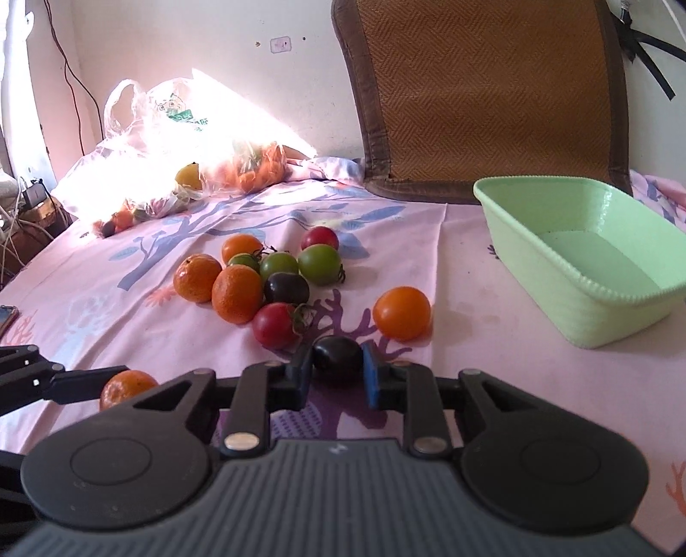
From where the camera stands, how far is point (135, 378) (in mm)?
129

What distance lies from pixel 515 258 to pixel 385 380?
151mm

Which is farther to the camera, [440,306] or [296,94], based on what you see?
[296,94]

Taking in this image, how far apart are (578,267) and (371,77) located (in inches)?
13.28

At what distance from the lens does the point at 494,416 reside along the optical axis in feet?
0.202

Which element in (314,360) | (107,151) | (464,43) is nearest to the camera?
(314,360)

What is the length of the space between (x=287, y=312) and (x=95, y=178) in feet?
1.470

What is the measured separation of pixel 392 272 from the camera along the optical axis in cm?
23.1

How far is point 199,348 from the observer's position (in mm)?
189

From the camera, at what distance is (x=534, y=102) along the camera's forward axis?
29.8 centimetres

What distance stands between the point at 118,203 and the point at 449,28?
0.534m

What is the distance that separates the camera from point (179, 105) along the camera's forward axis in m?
0.404

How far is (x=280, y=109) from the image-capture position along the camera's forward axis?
0.444 meters

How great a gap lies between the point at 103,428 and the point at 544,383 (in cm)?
18.2

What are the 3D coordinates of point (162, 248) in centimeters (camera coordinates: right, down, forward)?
(-19.2, -3.0, 31.6)

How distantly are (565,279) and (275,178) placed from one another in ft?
1.362

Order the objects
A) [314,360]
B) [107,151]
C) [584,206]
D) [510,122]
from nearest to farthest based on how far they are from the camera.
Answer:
[314,360] < [584,206] < [510,122] < [107,151]

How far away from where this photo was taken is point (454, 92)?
33.4 centimetres

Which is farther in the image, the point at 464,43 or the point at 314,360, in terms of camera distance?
the point at 464,43

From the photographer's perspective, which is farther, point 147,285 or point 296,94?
point 296,94

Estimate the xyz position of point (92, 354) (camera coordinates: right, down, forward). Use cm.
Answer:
(-18.8, 6.1, 18.9)

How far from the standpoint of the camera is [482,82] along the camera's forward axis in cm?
31.3

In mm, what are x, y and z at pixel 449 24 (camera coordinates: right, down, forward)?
(138, -307, 282)
